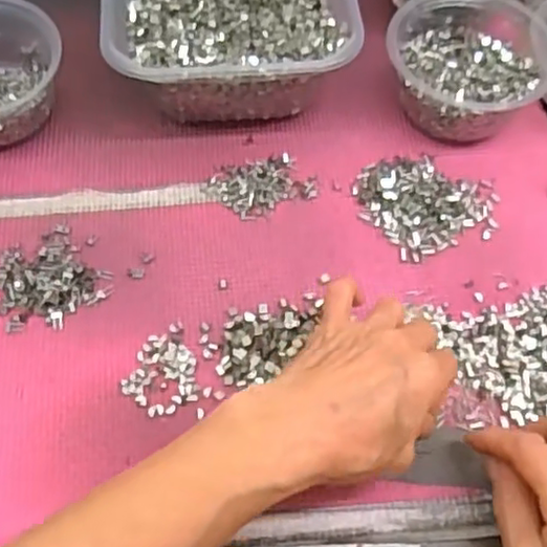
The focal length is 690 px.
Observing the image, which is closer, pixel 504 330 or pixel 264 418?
pixel 264 418

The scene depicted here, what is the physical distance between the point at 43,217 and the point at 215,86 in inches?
5.72

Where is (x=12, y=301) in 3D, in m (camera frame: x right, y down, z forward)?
(-0.163, 0.017, 0.430)

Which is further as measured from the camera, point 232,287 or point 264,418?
point 232,287

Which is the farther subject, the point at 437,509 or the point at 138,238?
the point at 138,238

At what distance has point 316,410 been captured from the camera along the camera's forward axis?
30.6 centimetres

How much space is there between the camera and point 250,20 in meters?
0.522

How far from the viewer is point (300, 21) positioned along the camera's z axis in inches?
19.63

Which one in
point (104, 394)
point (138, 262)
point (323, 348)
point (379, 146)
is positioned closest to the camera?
point (323, 348)

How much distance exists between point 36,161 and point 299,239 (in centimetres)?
19.8

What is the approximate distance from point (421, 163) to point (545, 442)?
0.727 feet

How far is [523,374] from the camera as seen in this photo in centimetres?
40.9

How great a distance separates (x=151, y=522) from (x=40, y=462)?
140 mm

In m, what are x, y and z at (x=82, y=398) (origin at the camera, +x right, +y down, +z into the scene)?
(-0.112, 0.073, 0.404)

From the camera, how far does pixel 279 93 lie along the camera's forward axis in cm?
47.3

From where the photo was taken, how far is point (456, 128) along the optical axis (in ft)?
1.569

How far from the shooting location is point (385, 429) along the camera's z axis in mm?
317

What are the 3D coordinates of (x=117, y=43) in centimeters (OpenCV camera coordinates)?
(-10.1, -15.0, 44.7)

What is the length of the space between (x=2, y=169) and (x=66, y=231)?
0.076 meters

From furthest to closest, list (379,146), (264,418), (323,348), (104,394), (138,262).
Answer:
(379,146) > (138,262) > (104,394) > (323,348) > (264,418)

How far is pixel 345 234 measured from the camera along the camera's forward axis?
46.2 centimetres

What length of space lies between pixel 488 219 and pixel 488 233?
0.037ft

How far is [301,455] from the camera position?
0.294 meters
